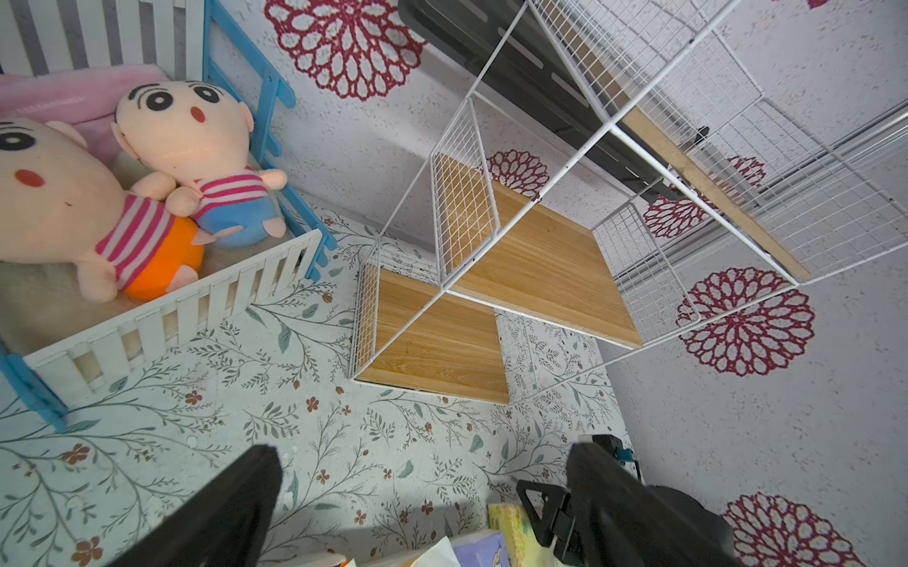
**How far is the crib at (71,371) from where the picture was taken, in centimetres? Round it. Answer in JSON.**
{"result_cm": 26}

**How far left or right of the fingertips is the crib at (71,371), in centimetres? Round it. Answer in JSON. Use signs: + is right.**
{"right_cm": -29}

